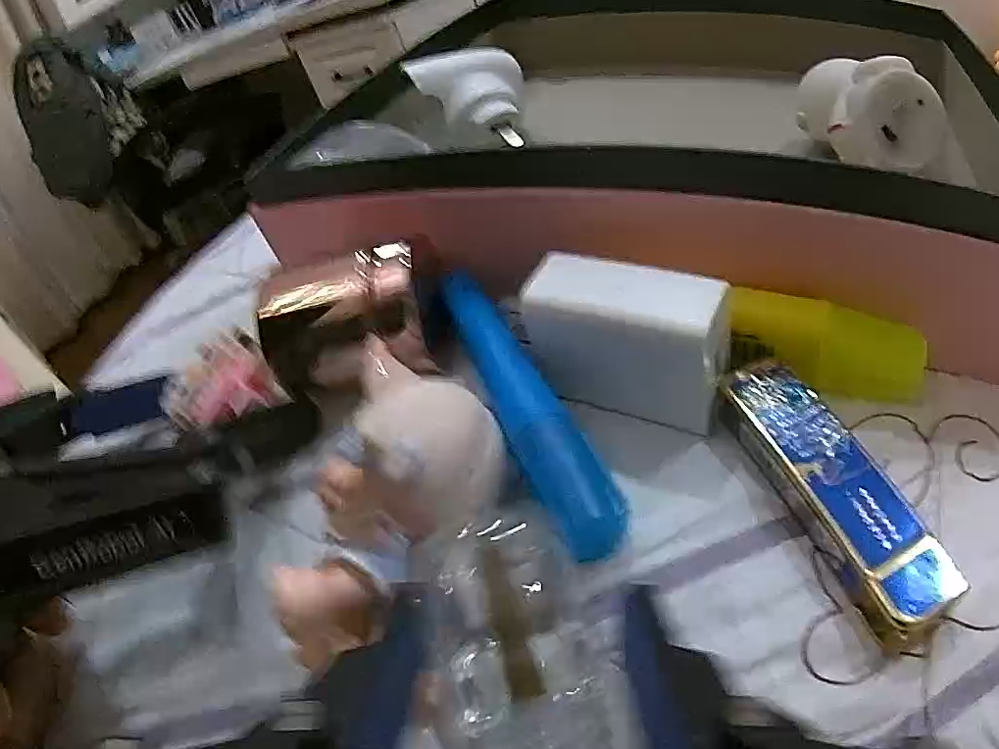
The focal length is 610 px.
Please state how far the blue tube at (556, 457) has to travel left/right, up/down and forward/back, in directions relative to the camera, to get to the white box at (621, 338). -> right by 1.6 cm, up by 2.8 cm and forward by 0.4 cm
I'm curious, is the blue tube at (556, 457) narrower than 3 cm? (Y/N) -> Y
